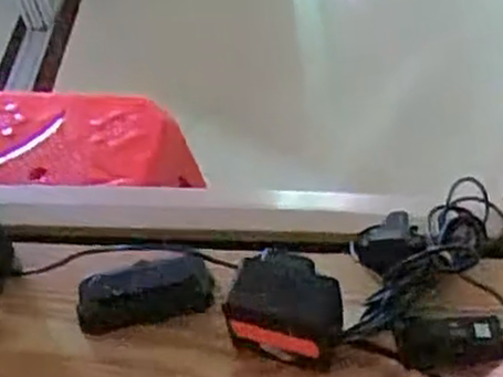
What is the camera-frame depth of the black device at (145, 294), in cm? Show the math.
Edge pixels: (76, 306), (214, 278)
Real size parallel to the image plane ≈ 11.7 cm
Size in pixels = sqrt((214 - 76)^2 + (306 - 278)^2) = 141 px
Focal length ≈ 820 px
Distance = focal length * real size / size in pixels = 820 * 11.7 / 141 = 68.0 cm
